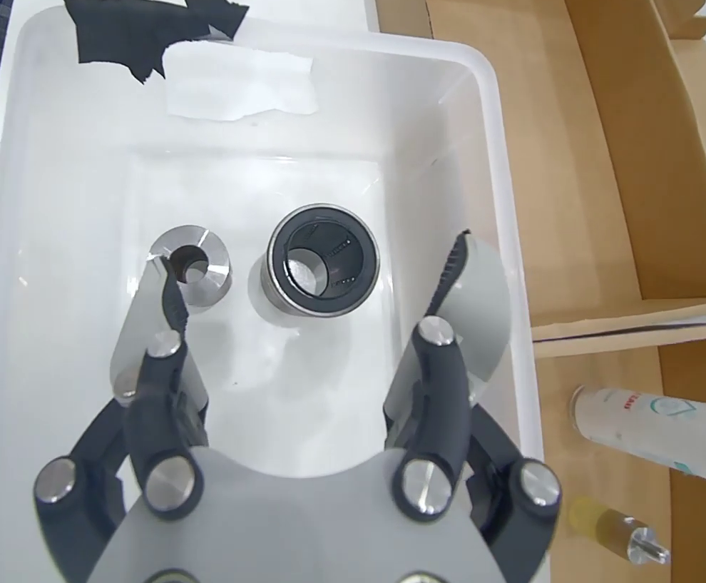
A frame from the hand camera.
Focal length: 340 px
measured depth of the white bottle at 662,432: 20.4cm.
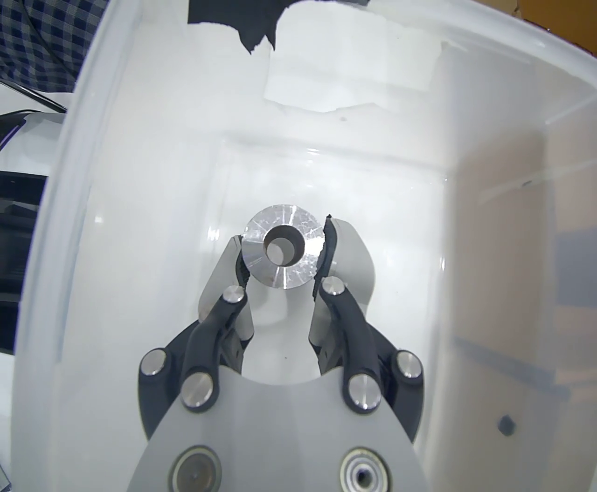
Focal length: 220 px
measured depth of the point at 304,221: 10.9cm.
